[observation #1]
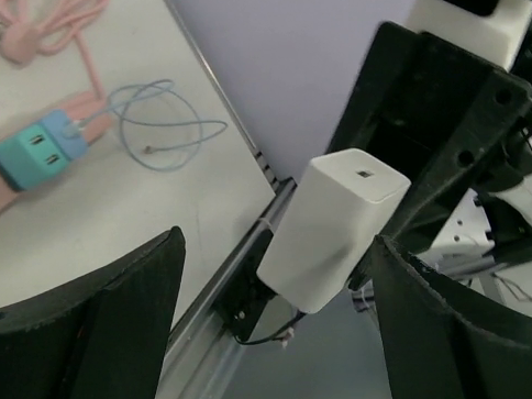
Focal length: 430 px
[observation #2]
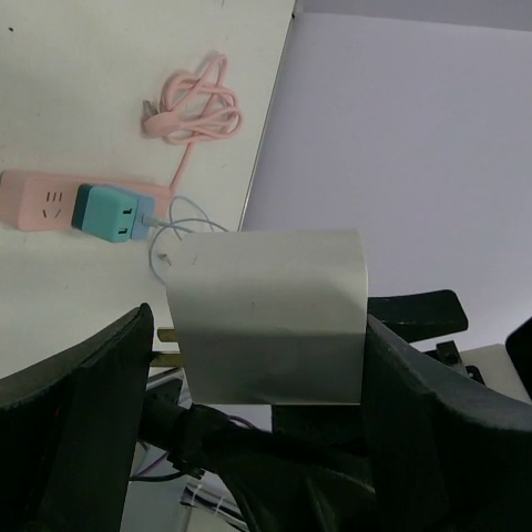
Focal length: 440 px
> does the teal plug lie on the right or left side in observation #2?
left
